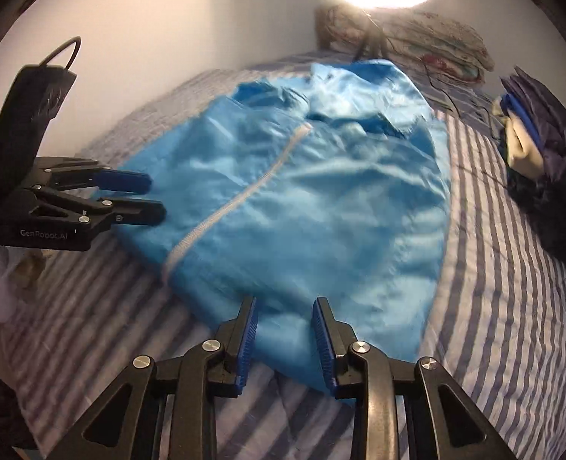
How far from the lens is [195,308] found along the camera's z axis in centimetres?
13.9

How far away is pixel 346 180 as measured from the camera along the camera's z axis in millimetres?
176

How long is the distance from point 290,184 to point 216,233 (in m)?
0.069

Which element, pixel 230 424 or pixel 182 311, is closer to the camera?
pixel 230 424

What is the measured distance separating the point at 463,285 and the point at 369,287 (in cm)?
7.8

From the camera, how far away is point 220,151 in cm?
20.4

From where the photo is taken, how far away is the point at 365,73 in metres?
0.357

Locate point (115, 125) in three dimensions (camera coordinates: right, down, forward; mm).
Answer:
(-354, -225, 349)

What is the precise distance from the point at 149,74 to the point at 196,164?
0.377 metres

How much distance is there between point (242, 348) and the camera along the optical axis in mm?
75

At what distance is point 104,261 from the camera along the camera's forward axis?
0.579 feet

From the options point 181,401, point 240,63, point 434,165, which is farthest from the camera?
point 240,63

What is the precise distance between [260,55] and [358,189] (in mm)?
653

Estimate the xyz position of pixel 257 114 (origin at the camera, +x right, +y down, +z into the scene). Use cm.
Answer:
(-2.7, -12.8, 22.9)

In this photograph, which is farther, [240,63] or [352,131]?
[240,63]

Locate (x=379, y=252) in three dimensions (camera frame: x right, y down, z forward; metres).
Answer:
(0.064, 0.015, 0.142)

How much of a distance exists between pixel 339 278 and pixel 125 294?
0.172 m

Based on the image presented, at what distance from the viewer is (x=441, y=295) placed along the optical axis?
125 millimetres

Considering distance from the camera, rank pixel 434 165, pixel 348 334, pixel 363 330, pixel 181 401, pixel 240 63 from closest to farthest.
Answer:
pixel 181 401 → pixel 348 334 → pixel 363 330 → pixel 434 165 → pixel 240 63

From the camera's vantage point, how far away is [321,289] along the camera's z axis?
13.2 cm

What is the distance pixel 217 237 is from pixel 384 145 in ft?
0.559

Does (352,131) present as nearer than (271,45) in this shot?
Yes

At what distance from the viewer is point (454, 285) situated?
0.126m
